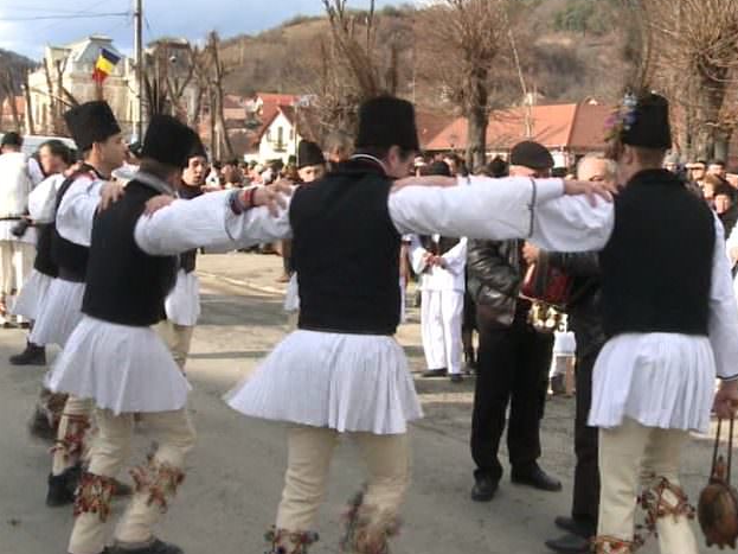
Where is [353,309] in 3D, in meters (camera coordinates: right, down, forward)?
(-0.05, 0.11, 3.81)

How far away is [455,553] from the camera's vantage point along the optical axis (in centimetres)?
500

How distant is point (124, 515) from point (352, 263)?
6.03 feet

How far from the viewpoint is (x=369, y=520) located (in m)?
3.91

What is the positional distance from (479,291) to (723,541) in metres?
2.11

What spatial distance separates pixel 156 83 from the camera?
1032cm

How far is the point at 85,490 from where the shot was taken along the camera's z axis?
4.61 metres

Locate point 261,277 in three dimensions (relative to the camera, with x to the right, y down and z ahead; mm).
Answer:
(-1732, -2, 17094)

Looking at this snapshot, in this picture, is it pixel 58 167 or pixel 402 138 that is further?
pixel 58 167

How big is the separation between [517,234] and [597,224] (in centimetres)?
33

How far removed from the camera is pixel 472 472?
20.8 feet

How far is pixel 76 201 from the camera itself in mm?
5391

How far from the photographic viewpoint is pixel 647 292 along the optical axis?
3853 millimetres

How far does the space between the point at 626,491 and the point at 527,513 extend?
178 centimetres

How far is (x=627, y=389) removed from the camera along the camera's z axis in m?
3.83

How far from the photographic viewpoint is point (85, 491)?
15.1 feet

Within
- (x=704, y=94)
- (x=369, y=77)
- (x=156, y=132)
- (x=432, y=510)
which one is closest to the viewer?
(x=156, y=132)

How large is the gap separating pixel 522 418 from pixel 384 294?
2.37 m

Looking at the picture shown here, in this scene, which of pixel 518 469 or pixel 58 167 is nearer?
pixel 518 469

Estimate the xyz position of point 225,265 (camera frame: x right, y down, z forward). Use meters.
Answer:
(-2.57, -0.22, 19.10)

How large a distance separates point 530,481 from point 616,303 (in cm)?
236

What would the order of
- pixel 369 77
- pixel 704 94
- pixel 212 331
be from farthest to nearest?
1. pixel 704 94
2. pixel 212 331
3. pixel 369 77
